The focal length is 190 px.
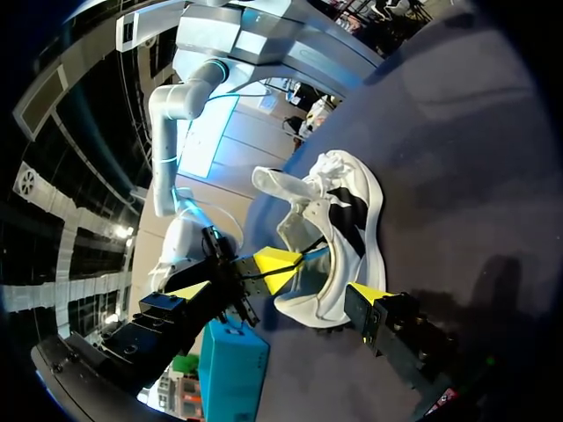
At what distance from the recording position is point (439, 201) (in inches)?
5.96

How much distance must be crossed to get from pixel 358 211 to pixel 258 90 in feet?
9.985

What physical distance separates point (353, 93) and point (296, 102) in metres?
2.348

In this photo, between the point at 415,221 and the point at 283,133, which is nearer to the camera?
the point at 415,221

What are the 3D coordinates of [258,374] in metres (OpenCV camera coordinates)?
(-0.056, 0.405, 0.344)

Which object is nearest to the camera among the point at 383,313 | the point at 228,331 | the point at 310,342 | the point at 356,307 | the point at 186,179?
the point at 383,313

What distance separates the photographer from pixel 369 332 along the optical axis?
0.224 ft

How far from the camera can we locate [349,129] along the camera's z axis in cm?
36.7

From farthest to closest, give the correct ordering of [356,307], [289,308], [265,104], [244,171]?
[265,104] → [244,171] → [289,308] → [356,307]

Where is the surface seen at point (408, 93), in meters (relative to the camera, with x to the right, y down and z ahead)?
(0.222, -0.210, 0.210)

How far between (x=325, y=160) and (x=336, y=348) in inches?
11.22

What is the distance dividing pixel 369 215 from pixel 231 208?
2.172 metres

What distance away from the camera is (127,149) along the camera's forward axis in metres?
3.725

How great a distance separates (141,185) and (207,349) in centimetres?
589.5

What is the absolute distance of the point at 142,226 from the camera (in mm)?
1861

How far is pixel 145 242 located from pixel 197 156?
49.35 inches

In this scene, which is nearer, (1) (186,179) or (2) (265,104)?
(1) (186,179)

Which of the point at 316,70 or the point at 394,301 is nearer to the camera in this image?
the point at 394,301

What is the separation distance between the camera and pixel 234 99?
5.797 feet

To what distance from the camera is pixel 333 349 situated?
218mm

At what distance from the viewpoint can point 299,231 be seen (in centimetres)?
24.2

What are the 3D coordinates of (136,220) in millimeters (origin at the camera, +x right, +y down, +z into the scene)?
(-4569, 151, 4657)

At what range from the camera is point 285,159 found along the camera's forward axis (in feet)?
9.030
